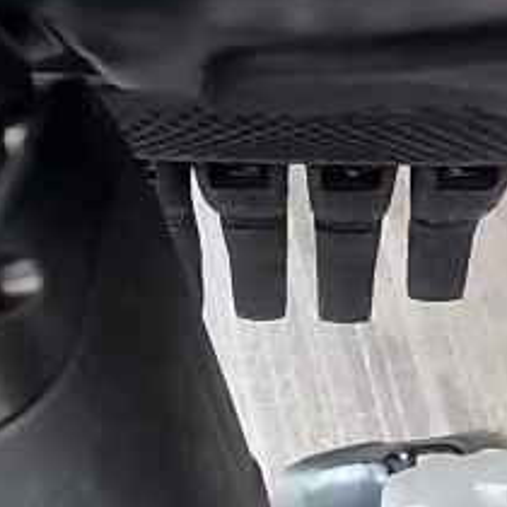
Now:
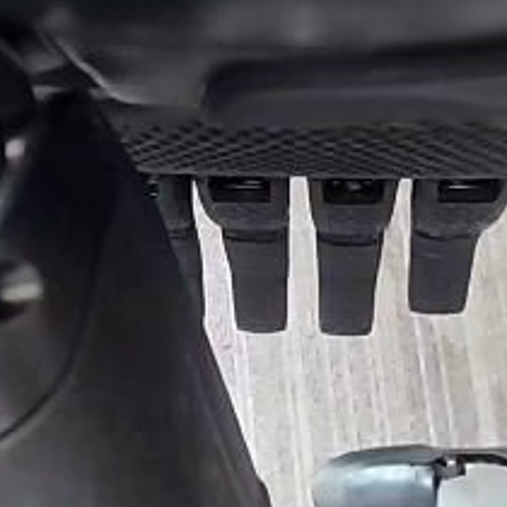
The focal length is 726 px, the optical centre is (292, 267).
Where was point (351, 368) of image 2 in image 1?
[297, 373]
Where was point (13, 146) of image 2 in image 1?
on the gripper
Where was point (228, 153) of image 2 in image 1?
on the gripper
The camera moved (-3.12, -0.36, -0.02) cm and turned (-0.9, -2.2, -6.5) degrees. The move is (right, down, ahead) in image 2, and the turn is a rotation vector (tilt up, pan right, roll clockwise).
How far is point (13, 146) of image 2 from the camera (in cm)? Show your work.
Match in image 1: it moves with the camera, so can't triangulate
Estimated depth ≈ 5.2 cm
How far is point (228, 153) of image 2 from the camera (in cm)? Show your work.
Match in image 1: it moves with the camera, so can't triangulate
Estimated depth ≈ 9.2 cm
